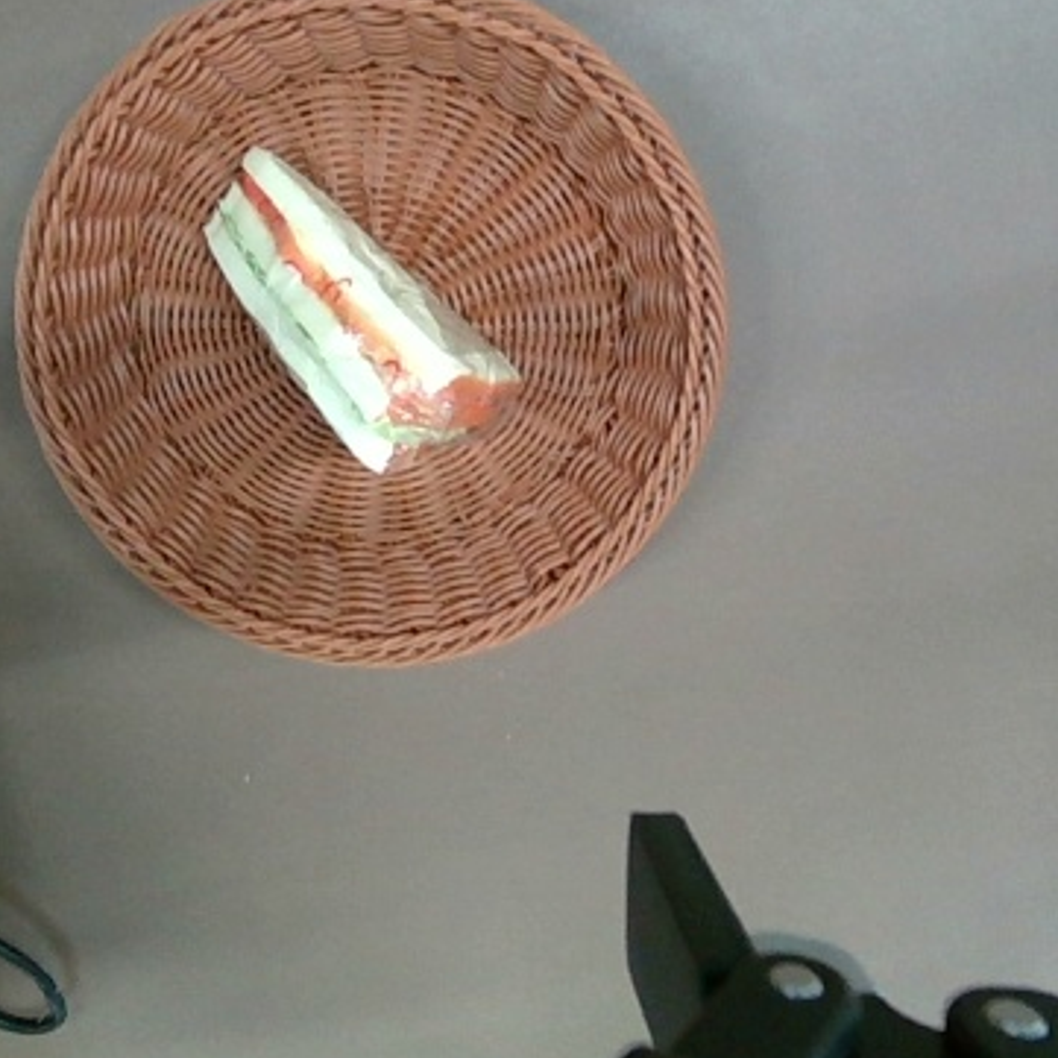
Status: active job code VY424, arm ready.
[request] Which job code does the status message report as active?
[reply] The active job code is VY424.
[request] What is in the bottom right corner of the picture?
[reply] It is part of a black gripper.
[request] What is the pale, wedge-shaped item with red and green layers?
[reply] It is a sandwich in clear wrapping.
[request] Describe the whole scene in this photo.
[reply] A wrapped sandwich lies in a round, reddish-brown wicker basket on a plain grey surface. Part of a black gripper shows at the lower right, and a dark looped object peeks in at the lower left edge.
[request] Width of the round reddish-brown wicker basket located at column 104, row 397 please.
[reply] 29.2 cm
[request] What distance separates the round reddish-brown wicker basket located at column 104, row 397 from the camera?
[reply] 49.7 cm
